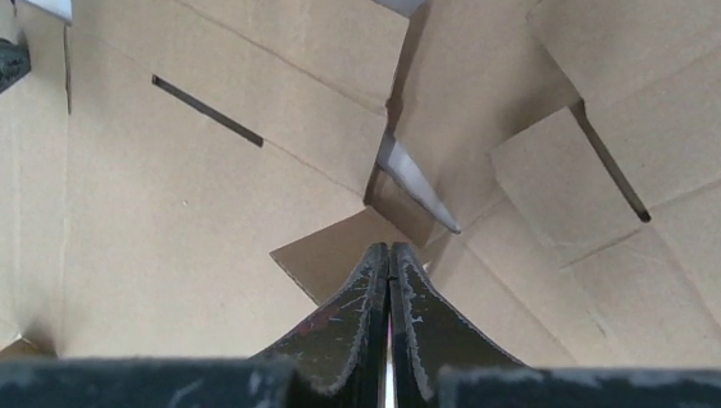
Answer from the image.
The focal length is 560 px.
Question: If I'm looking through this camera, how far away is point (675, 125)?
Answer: about 13.1 centimeters

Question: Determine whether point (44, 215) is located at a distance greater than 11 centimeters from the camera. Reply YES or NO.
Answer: YES

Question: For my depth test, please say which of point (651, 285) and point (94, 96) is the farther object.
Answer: point (94, 96)

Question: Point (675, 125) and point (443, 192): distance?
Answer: about 6.9 centimeters

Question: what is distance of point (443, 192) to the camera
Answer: about 17.3 centimeters

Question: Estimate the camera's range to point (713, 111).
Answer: about 12.5 centimeters

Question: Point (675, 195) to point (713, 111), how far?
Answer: about 2.4 centimeters

